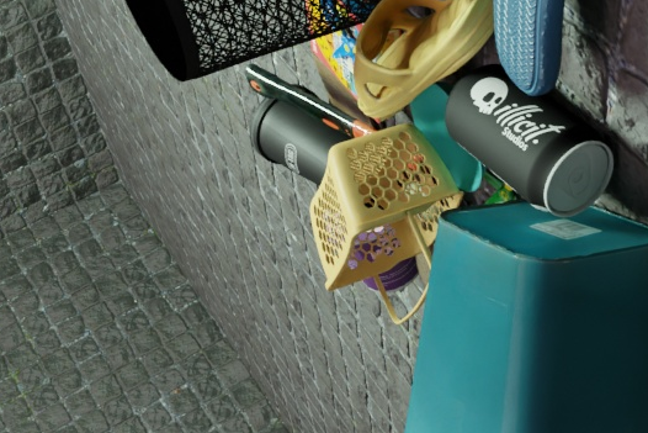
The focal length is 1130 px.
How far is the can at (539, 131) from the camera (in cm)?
95.9
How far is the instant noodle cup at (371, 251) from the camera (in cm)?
142.9
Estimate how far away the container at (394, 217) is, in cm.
115.8
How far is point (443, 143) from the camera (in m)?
1.077
